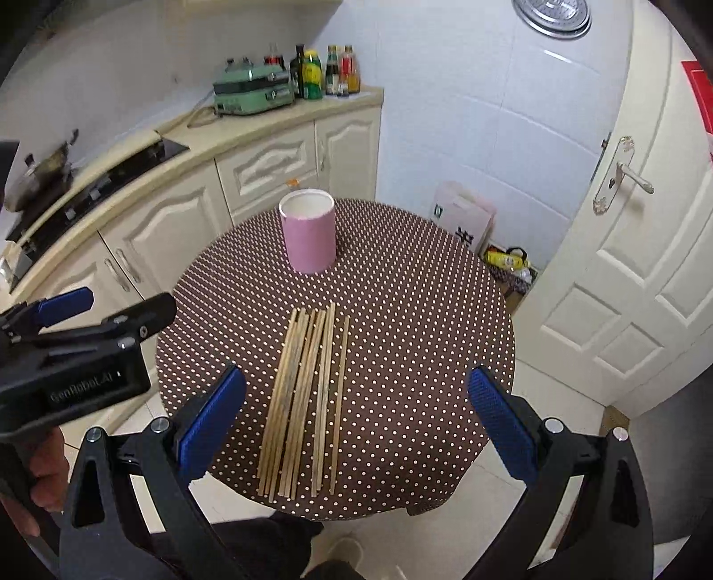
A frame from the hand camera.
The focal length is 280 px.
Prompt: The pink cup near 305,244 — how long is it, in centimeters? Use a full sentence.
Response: Tip to tip, the pink cup near 305,244 measures about 13.5 centimeters.

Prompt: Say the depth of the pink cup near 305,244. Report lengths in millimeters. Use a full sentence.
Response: From where the picture was taken, the pink cup near 305,244 is about 395 millimeters away.

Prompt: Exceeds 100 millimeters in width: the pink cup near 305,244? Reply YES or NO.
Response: NO

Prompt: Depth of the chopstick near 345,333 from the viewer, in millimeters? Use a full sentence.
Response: The depth of the chopstick near 345,333 is 368 millimeters.

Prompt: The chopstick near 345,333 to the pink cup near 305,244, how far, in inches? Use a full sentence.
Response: A straight line from the chopstick near 345,333 to the pink cup near 305,244 would be 5.5 inches long.

